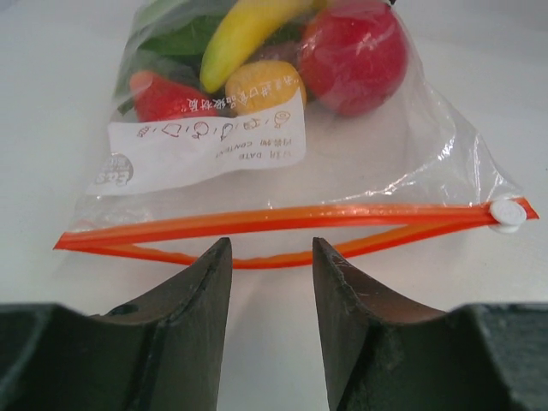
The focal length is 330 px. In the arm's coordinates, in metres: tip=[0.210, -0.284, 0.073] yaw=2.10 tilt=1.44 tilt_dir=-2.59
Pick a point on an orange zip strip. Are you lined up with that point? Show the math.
Orange zip strip: at (282, 218)
Spot straight below the gripper: (289, 291)
Error right in the picture ≈ 0.004 m
Error up in the picture ≈ 0.015 m
Picture right, in the arm's axes = (cos(yaw), sin(yaw)) = (cos(2.10), sin(2.10)) = (-0.505, 0.863)
Picture up, in the arm's axes = (-sin(yaw), cos(yaw)) = (-0.863, -0.505)
Move = error right * picture right + error up * picture up = 0.004 * (-0.505, 0.863) + 0.015 * (-0.863, -0.505) = (-0.015, -0.004) m
Target = tip + move = (0.210, -0.284) + (-0.015, -0.004) = (0.195, -0.288) m
Distance to move = sqrt((-0.015)^2 + (-0.004)^2) = 0.016 m
Lined up (within 0.02 m)? 0.016 < 0.02, so yes
